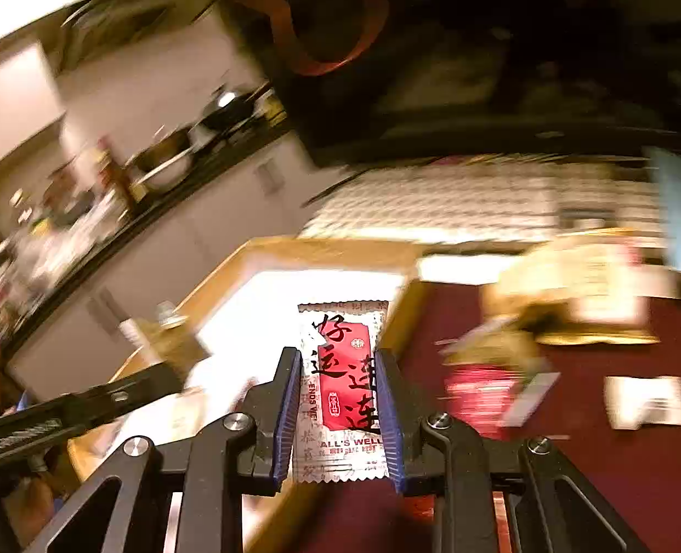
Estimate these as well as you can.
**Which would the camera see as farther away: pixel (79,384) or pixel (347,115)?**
Pixel (79,384)

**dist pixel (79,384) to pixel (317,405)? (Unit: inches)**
41.1 inches

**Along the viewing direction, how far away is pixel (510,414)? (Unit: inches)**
6.8 inches

